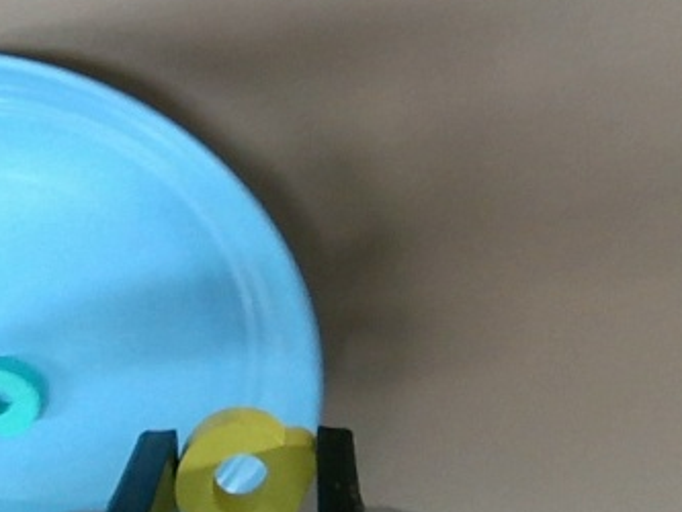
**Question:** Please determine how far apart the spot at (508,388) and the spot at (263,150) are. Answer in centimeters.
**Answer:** 11.5

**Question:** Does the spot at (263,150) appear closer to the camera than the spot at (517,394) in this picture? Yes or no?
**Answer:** yes

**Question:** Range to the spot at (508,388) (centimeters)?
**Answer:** 27.3

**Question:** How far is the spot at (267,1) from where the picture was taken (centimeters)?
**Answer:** 21.6

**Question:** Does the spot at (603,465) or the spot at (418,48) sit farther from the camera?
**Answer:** spot at (603,465)

